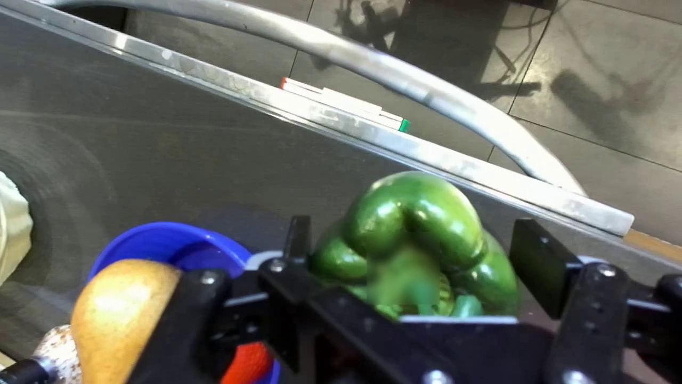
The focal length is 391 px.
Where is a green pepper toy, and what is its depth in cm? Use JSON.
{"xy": [412, 208], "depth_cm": 13.8}
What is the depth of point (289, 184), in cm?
24.9
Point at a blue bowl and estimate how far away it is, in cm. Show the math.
Location: (165, 238)
Edge pixels: (101, 252), (245, 249)
Size in the image = √((245 - 101)² + (252 - 249)²) = 144 px
Actual size ≈ 8.9 cm
Depth = focal length · actual size / size in the image = 391 · 8.9 / 144 = 24.2 cm
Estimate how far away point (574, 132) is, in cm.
101.0
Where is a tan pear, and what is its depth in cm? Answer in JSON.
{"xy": [122, 315], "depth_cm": 21.6}
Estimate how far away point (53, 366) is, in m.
0.287
